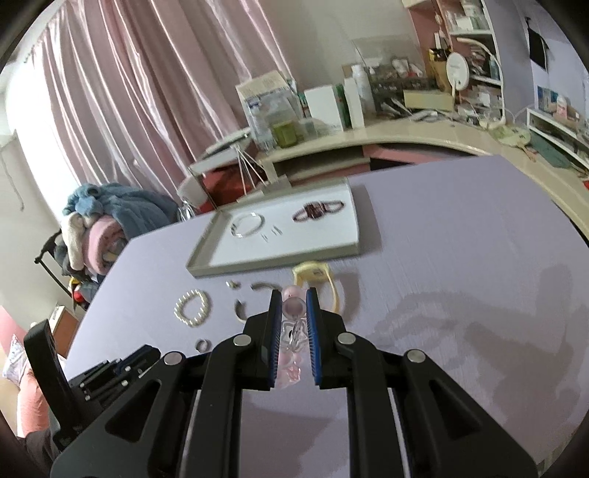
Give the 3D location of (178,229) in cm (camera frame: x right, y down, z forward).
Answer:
(-31.6, -2.6, 56.6)

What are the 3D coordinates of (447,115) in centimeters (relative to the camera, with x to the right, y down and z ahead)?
(59.6, -48.2, 63.8)

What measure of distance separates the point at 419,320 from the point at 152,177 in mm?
1422

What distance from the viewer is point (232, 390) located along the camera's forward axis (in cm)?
5.1

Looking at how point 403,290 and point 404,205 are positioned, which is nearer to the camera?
point 403,290

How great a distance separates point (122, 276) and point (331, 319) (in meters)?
0.647

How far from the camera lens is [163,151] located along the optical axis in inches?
40.27

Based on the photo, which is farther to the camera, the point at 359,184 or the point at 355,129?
the point at 355,129

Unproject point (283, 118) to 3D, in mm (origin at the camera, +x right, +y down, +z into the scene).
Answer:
(-40, -445, 754)

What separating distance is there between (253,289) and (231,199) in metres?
0.602

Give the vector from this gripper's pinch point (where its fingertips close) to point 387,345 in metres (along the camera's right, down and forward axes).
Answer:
(0.095, 0.074, 0.074)

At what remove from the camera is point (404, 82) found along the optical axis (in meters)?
0.747

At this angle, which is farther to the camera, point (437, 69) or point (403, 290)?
point (437, 69)

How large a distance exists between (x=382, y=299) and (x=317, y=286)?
8.6cm

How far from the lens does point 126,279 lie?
18.79 inches

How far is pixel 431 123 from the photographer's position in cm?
63.7

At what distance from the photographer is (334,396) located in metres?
0.181

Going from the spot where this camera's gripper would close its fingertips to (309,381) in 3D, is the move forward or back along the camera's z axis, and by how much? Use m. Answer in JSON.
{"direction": "forward", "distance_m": 0.071}

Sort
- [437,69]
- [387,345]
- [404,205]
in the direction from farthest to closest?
[437,69] > [404,205] > [387,345]

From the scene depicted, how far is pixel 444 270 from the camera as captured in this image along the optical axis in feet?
0.782

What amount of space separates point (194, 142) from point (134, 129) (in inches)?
15.74

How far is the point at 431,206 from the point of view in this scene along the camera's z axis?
0.326 metres

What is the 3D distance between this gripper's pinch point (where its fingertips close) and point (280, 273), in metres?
0.202

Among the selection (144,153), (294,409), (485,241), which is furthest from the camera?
(144,153)

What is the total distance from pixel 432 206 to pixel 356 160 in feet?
1.641

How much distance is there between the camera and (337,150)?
0.820 metres

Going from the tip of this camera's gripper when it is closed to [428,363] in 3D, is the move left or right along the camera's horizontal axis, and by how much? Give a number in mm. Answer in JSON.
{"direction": "right", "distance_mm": 42}
